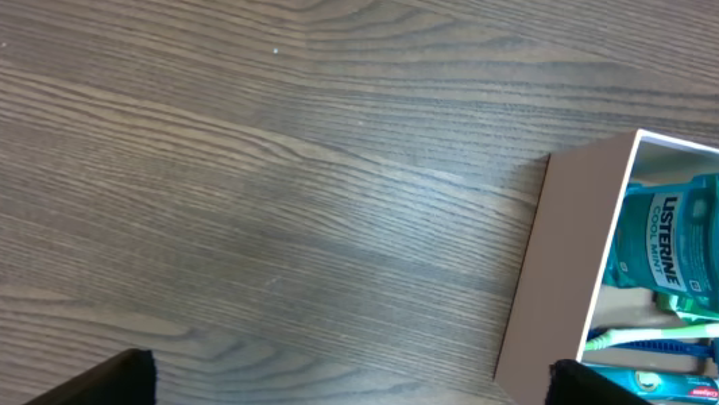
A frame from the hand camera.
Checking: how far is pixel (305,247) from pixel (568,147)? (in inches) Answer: Around 8.7 inches.
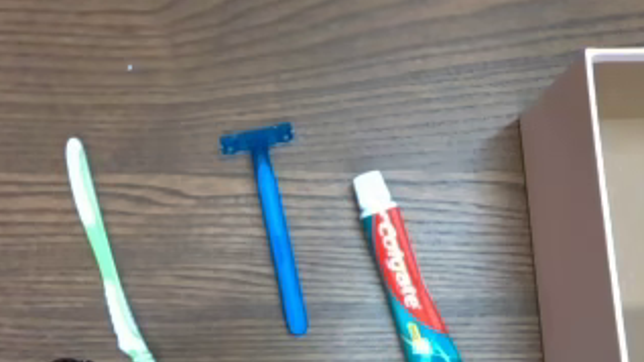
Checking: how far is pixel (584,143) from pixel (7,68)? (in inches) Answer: Around 12.3 inches.
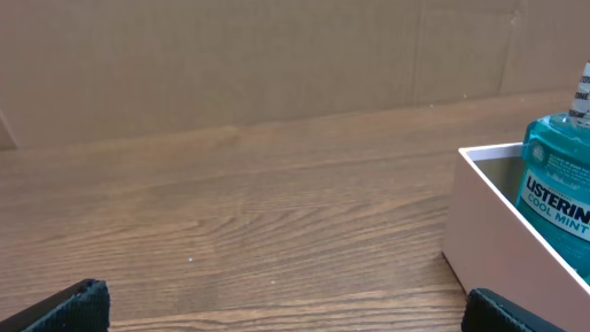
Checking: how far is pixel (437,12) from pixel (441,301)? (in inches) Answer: Around 16.9 inches.
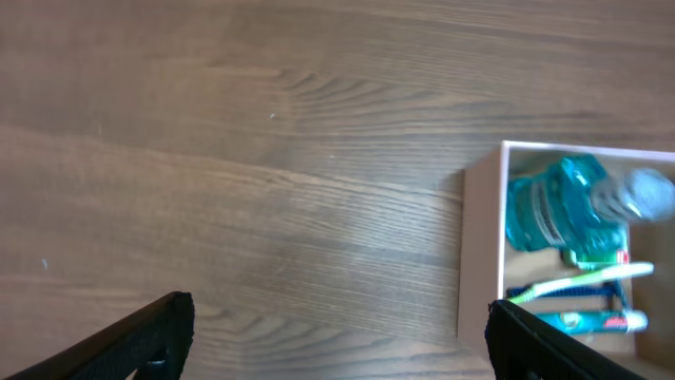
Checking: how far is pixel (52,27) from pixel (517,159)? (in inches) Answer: Around 22.6 inches.
